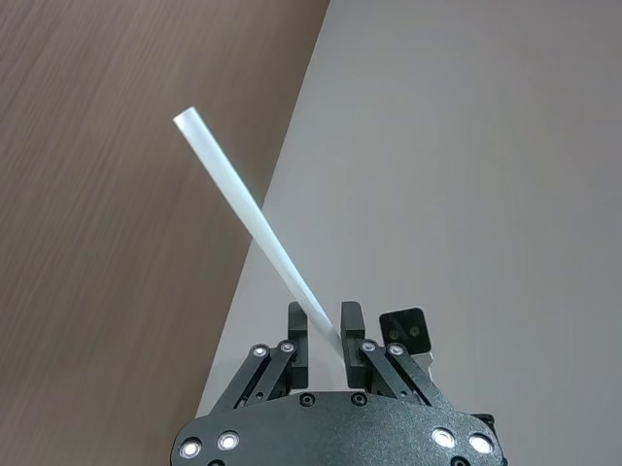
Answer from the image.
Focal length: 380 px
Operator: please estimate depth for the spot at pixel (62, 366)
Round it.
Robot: 40 cm
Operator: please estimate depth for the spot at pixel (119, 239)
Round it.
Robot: 44 cm
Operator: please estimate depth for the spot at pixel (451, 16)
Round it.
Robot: 85 cm
